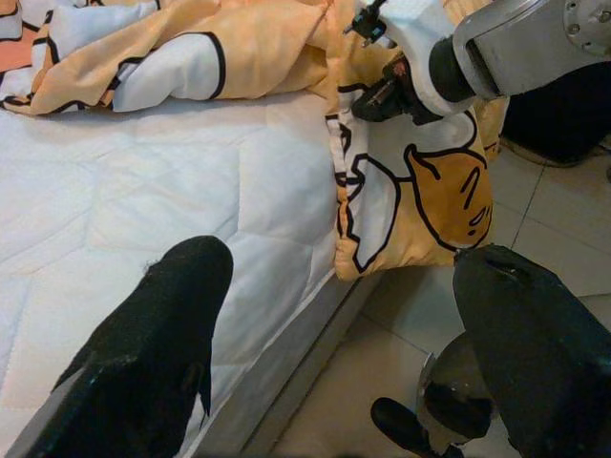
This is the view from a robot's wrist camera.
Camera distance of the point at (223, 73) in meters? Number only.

0.358

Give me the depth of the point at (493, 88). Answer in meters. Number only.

0.253

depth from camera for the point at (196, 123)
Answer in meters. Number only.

0.365

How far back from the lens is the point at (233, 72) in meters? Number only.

0.360

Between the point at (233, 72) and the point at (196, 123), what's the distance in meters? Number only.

0.058

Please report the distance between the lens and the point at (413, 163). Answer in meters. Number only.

0.411

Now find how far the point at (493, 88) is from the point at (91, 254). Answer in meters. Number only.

0.304

